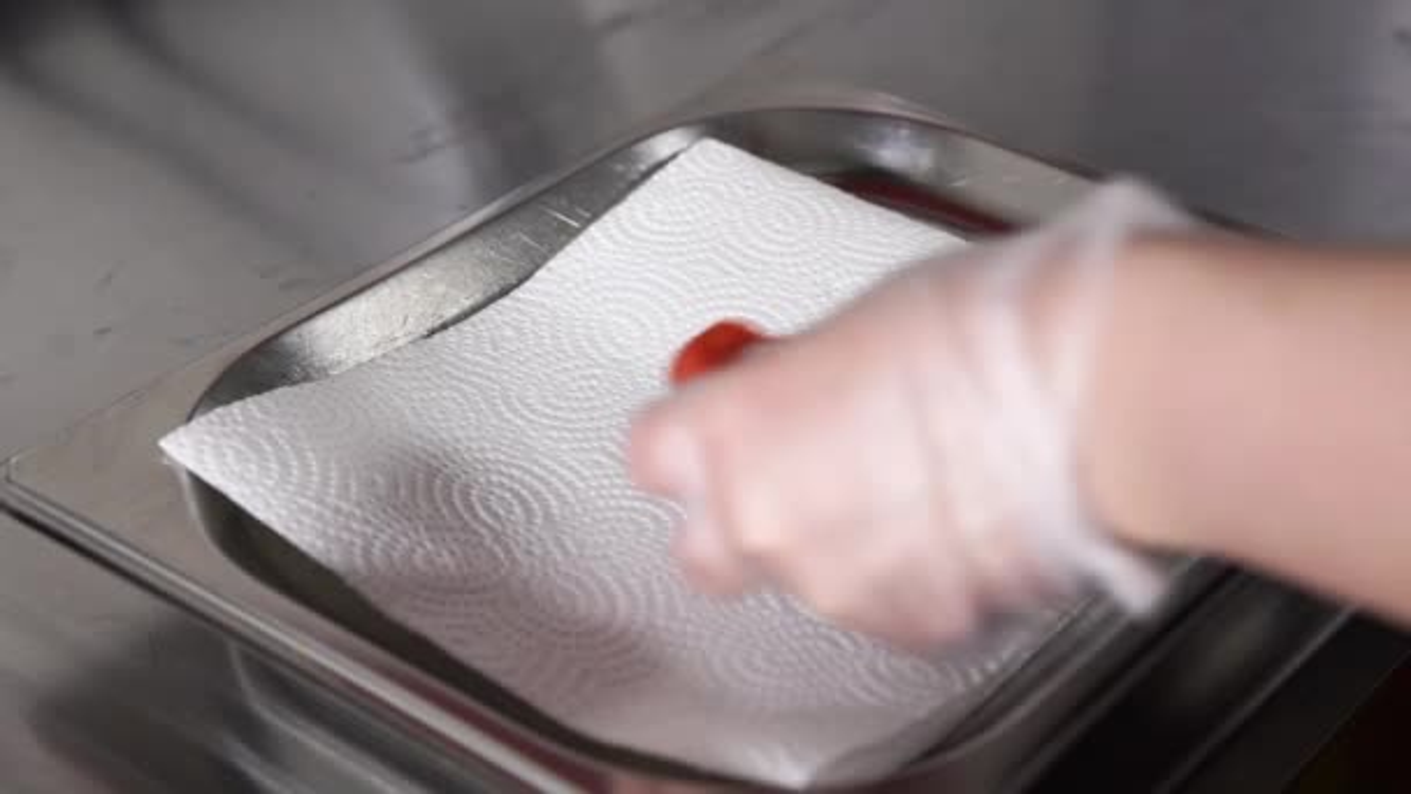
Question: How far into the scene is the white paper towel at (560, 504), counting from the camera, in cm? Use a full sentence.
Answer: Relative to the camera, the white paper towel at (560, 504) sits at a depth of 77.6 cm.

Question: Depth to the transparent latex glove at (915, 439), please. (in cm) Use a full sentence.
Answer: The transparent latex glove at (915, 439) is at a depth of 62.1 cm.

Question: For point (342, 421) and point (1073, 354), which is farther from the camera? Use a full sentence.
Answer: When point (342, 421) and point (1073, 354) are compared by camera distance, the farther is point (342, 421).

Question: What's the depth of point (291, 486) in this frame, in cm? Use a full sentence.
Answer: Seen from the camera, point (291, 486) lies at a depth of 77.4 cm.

Question: For this image, determine the depth of point (216, 581). (in cm) Tell me briefly.
Answer: Point (216, 581) is at a depth of 74.4 cm.

Question: need distance the white paper towel at (560, 504) to the transparent latex glove at (915, 439)
(in cm) Use a full sentence.
Answer: A straight line from the white paper towel at (560, 504) to the transparent latex glove at (915, 439) would be 17.6 cm long.

